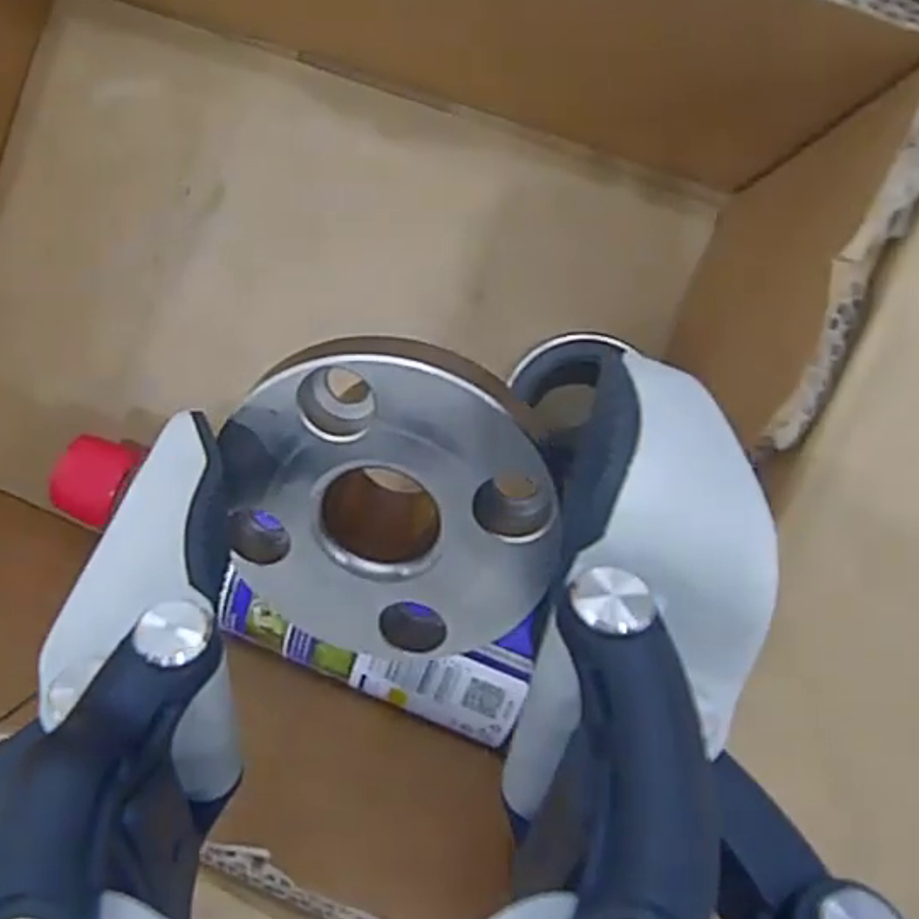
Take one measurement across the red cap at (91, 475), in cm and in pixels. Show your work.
Physical span: about 3.2 cm
Edges: (68, 516), (110, 442)
Apparent span = sqrt((110 - 68)^2 + (516 - 442)^2) = 85 px
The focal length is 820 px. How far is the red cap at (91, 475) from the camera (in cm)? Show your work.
Depth = focal length * physical span / apparent span = 820 * 3.2 / 85 = 30.9 cm
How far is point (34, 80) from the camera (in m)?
0.351
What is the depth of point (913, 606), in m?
0.164
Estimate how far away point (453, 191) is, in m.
0.320
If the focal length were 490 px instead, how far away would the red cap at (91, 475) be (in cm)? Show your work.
Depth = focal length * physical span / apparent span = 490 * 3.2 / 85 = 18.4 cm
